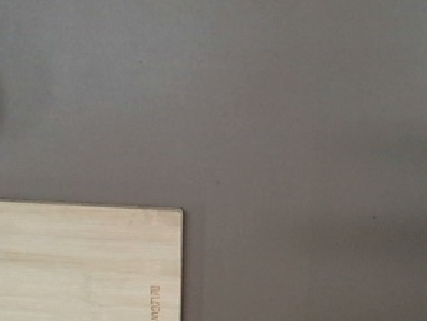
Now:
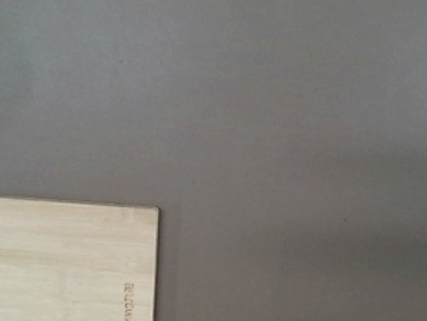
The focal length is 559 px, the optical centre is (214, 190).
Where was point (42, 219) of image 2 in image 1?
[66, 223]
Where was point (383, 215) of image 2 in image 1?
[414, 211]
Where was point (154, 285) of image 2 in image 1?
[180, 288]
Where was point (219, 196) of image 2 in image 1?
[243, 196]
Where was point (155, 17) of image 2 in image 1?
[174, 16]
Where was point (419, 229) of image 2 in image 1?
out of view
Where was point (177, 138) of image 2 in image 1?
[199, 138]
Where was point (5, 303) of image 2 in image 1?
[33, 307]
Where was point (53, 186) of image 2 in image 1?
[77, 190]
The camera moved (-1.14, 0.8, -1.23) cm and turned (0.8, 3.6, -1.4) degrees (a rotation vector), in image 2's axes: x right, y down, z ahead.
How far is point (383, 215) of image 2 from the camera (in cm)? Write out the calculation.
Same point in image 1: (414, 211)
Lens distortion: small
Without the rotation = (414, 211) rotated by (-0.8, -3.6, 1.4) degrees = (375, 223)
Shift in x = 375 - 383 = -8 px, too small to triangulate
Estimated depth ≈ 60.3 cm
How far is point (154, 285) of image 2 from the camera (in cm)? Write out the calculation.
Same point in image 1: (180, 288)
Lens distortion: small
Without the rotation = (180, 288) rotated by (-0.8, -3.6, 1.4) degrees = (142, 295)
Shift in x = 142 - 154 = -12 px
Pixels from centre = 142 - 214 = -72 px
Depth = (focal length × move right - pixels from centre × move ahead) / shift = (559 × (-1.14) - (-72) × (-1.23)) / (-12) = (-637.26 - 88.56) / (-12) = -725.82 / (-12) = 60.5 cm
